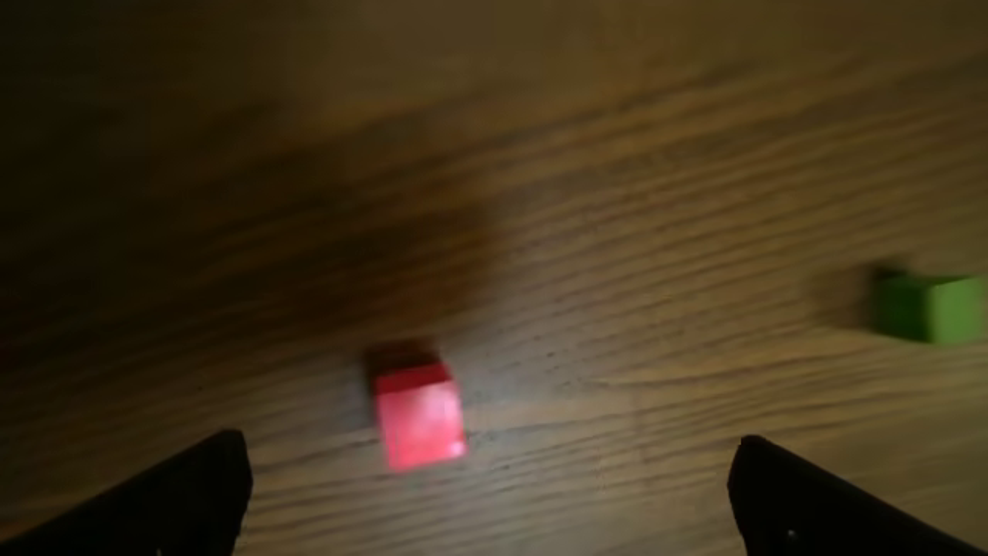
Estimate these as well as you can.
Input: To put the small red cube at [420, 411] at the green cube at [928, 306], which way in the frame must it move? Answer with up or down.
Output: up
Input: To get to the green cube at [928, 306], must the small red cube at [420, 411] move right or left in the picture?
Output: right
Input: Quick check: is the small red cube at [420, 411] too wide for fingers that open to 1 centimeter? True or false?
Output: True
